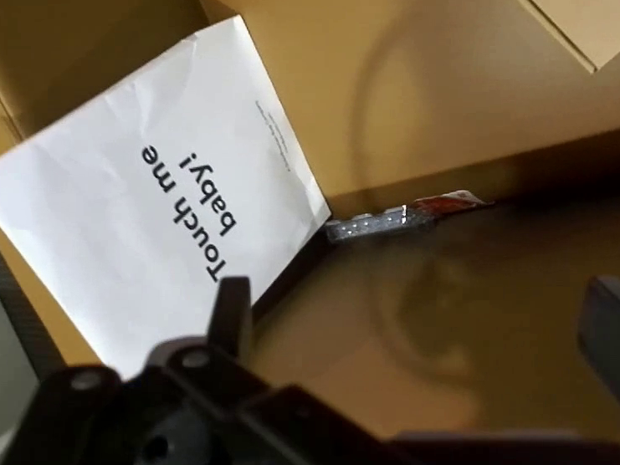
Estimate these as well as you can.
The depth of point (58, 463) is 9 cm.
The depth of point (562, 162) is 54 cm.
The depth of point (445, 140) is 57 cm.
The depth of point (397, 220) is 64 cm.
